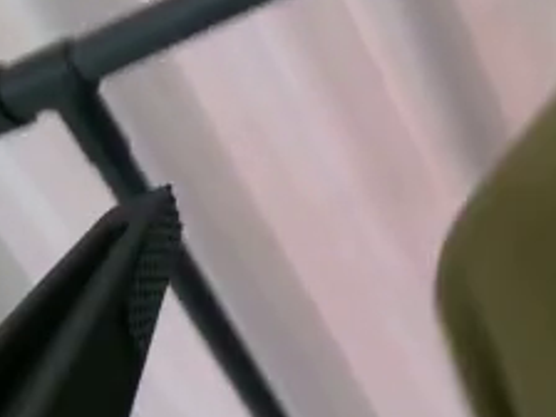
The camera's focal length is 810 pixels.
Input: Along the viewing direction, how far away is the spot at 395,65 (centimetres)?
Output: around 106.6 cm
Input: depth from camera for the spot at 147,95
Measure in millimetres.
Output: around 1137 mm
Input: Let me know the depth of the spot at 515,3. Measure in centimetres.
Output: around 100.6 cm
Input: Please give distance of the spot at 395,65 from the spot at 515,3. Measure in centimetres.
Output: around 17.5 cm
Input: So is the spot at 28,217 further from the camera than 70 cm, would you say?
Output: yes
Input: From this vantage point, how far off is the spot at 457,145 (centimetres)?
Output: around 109.8 cm
